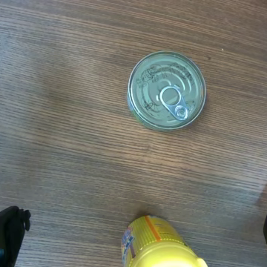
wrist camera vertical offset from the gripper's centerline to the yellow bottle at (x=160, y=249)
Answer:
Down 0.08 metres
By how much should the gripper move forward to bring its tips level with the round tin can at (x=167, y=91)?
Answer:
Roughly 0.15 metres
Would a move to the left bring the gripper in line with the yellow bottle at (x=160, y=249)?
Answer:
No
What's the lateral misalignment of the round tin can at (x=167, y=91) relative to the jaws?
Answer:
Right 0.02 metres
